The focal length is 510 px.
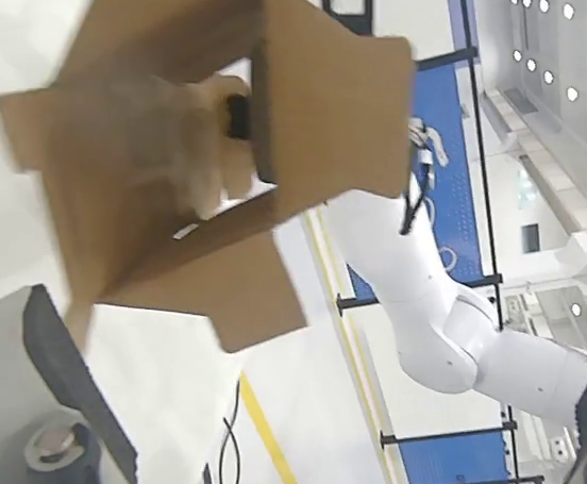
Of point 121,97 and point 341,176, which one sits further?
point 121,97

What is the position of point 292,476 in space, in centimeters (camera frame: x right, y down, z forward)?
(-0.9, 106.6, 223.7)

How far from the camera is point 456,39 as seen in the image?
2765 millimetres

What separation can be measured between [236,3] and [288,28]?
0.024 m

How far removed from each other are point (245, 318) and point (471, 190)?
3.028 metres

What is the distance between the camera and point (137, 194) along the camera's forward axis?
7.51 inches

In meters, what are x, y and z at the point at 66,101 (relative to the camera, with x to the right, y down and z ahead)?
(-0.073, -0.045, 0.177)

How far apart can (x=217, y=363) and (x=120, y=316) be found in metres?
0.179

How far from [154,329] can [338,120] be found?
1.230 ft

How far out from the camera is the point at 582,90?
6.053 meters

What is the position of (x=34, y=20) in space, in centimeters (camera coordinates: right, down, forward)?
(-18.3, -15.6, 39.4)

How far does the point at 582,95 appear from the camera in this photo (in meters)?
6.056

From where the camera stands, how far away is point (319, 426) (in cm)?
272.5

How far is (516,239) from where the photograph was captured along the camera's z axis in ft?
19.577

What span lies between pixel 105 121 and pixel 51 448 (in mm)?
130

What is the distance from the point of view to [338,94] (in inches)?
5.52

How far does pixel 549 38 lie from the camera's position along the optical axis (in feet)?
21.174

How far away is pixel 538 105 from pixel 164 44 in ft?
24.824

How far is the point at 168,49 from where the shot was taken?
171 mm
